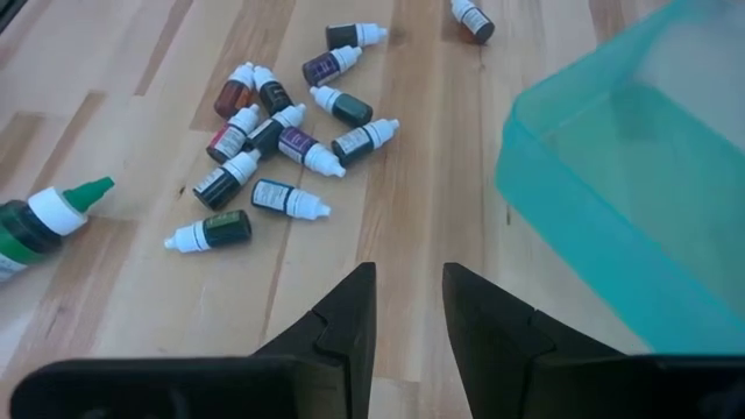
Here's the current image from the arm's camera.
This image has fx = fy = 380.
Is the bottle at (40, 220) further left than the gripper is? Yes.
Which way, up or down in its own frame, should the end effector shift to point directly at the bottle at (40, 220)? Down.
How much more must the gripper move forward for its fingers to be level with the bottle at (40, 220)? 3.8 inches.
